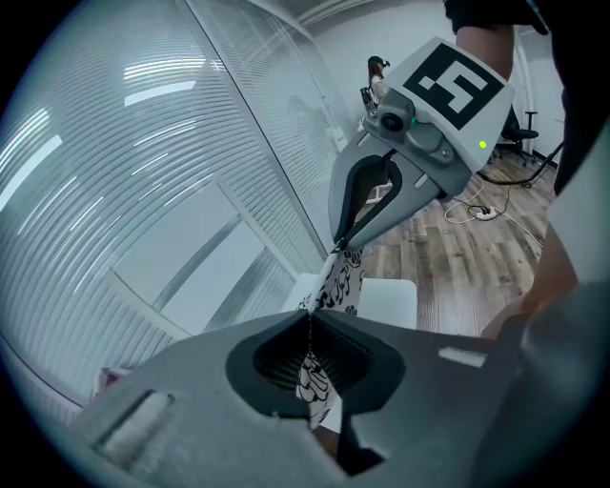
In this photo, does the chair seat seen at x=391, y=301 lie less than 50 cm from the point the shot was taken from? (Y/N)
Y
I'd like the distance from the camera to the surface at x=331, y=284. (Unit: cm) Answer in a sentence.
The distance from the camera to the surface at x=331, y=284 is 13.1 cm.
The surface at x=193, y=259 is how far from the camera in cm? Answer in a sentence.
The distance from the camera to the surface at x=193, y=259 is 28.1 cm.
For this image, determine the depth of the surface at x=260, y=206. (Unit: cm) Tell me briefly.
The surface at x=260, y=206 is at a depth of 54.9 cm.
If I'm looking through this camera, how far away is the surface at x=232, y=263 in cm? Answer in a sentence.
From the look of it, the surface at x=232, y=263 is 35.5 cm from the camera.
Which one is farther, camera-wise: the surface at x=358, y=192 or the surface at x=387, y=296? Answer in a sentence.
Between the surface at x=387, y=296 and the surface at x=358, y=192, the one that lies farther from the camera is the surface at x=387, y=296.
